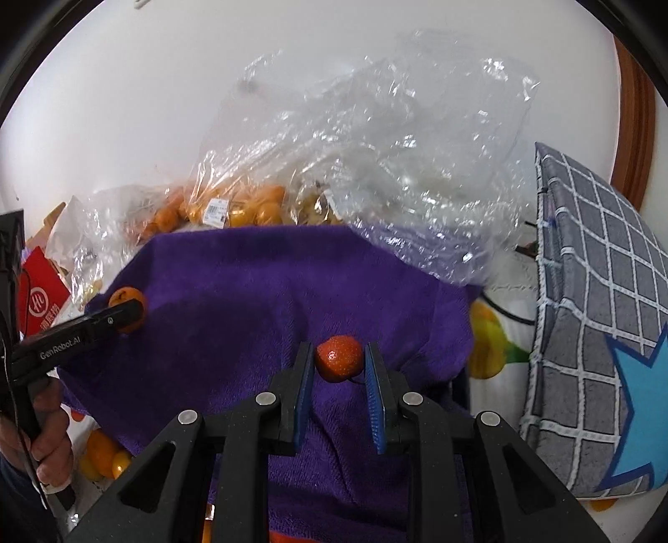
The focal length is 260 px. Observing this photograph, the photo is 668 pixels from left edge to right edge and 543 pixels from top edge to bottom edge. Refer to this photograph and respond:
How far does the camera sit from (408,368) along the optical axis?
0.14m

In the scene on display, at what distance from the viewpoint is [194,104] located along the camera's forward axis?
0.982 ft

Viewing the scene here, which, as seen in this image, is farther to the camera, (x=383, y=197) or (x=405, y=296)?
(x=383, y=197)

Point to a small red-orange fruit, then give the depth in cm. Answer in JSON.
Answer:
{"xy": [339, 357], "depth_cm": 11.0}

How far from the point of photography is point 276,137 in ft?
0.94

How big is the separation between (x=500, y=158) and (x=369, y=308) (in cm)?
14.8

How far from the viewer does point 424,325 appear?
0.16 metres

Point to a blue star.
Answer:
[649,413]

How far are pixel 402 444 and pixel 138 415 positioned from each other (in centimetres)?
18.9

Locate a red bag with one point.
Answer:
[39, 293]

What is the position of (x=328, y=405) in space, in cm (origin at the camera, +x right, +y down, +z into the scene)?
(-0.6, 6.9, 13.4)

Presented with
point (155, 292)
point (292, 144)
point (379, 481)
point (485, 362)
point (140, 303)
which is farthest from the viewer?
point (292, 144)

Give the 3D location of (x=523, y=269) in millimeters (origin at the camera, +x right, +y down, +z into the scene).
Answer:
(171, -14, 193)

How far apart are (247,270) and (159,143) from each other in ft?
1.27

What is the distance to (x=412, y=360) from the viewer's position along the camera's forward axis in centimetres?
14.1

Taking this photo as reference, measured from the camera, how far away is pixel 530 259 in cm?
19.8

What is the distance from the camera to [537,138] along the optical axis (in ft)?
0.81

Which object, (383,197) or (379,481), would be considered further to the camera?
(383,197)

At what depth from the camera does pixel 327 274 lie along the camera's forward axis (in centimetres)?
21.4

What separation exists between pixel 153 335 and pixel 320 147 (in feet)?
0.85
